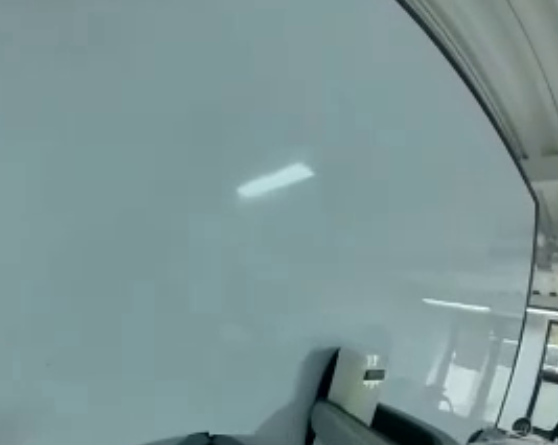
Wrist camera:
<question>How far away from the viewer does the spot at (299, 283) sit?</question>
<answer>Estimated at 26.9 cm.</answer>
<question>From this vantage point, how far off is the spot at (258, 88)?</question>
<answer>That's 26.2 cm.</answer>
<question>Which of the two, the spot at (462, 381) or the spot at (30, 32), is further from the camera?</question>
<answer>Looks like the spot at (462, 381).</answer>
